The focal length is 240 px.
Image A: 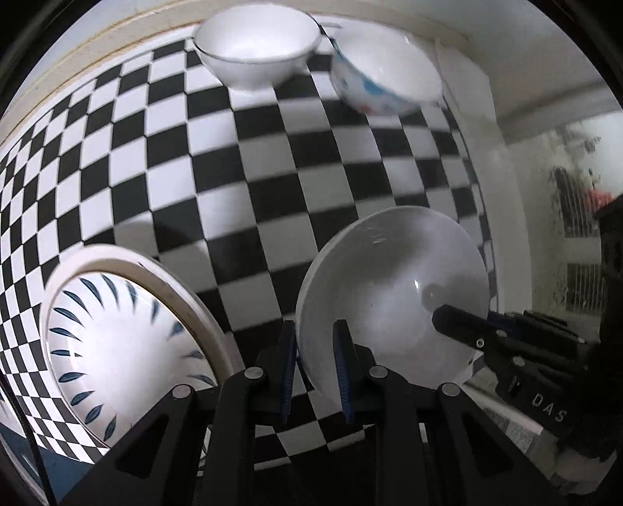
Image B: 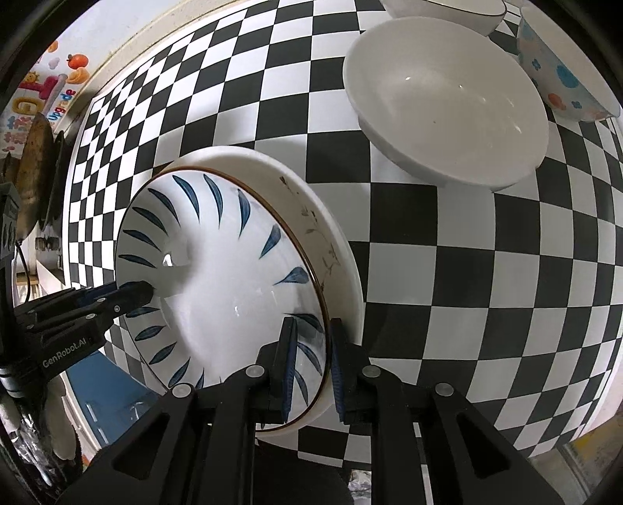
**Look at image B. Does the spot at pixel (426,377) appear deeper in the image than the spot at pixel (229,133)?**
No

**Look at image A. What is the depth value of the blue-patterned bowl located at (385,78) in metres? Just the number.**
0.147

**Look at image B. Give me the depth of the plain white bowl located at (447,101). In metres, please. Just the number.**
0.119

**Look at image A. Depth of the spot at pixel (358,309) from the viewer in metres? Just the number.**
0.148

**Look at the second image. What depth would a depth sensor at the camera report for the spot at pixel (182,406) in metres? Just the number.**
0.056

